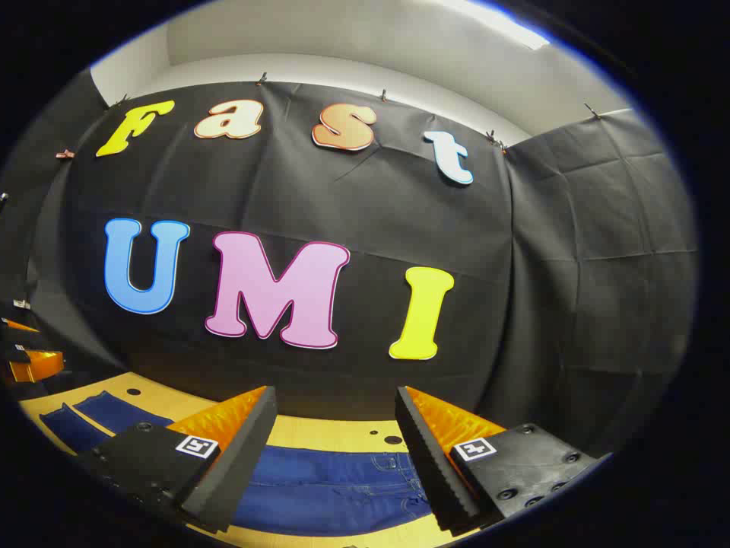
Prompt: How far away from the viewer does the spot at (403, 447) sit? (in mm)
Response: 521 mm

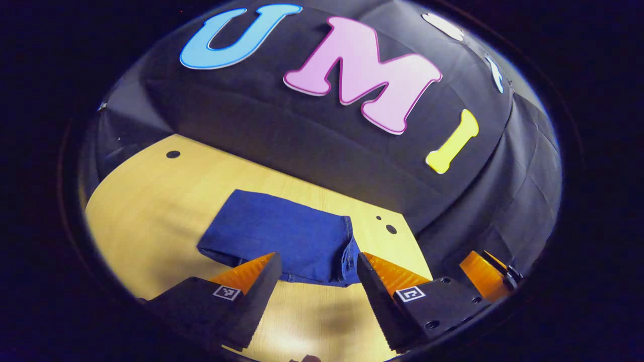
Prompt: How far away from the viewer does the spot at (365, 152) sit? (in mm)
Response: 453 mm

